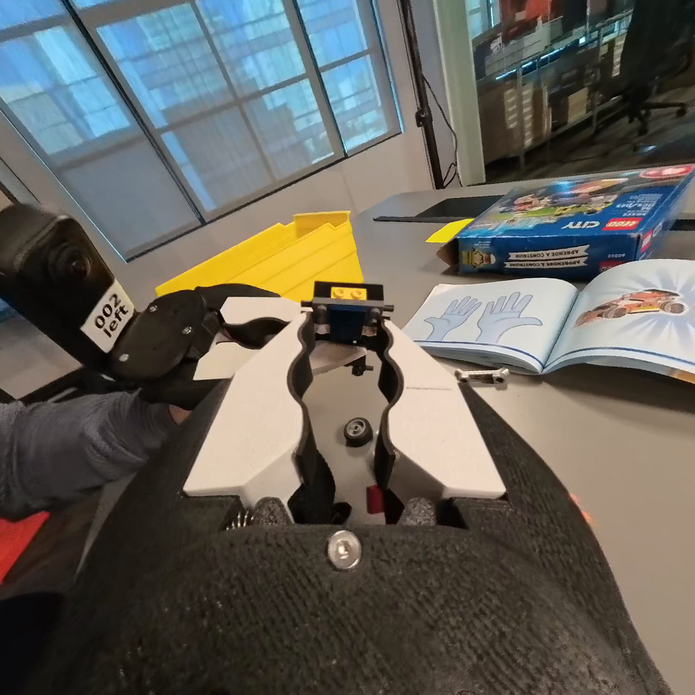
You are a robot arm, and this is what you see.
As for the blue toy box at [564, 233] and the open instruction booklet at [526, 327], the farther away is the blue toy box.
In the depth comparison of the spot at pixel [267, 186] and the yellow bin at [282, 259], the closer one is the yellow bin at [282, 259].
Of the small wheel at [357, 428] and the spot at pixel [3, 99], the one with the larger depth is the spot at pixel [3, 99].
The spot at pixel [685, 168] has a depth from the camera of 27.0 centimeters.
Going straight from the spot at pixel [267, 186] to the open instruction booklet at [526, 327] covers 304.9 centimeters.
The z-distance from the camera to the grey beam at [481, 375] is 21.5 centimeters.
Checking the spot at pixel [634, 354] against the spot at pixel [527, 64], the farther from the camera turns out to be the spot at pixel [527, 64].
The z-distance from the camera to the spot at pixel [647, 203] is 24.3 centimeters.
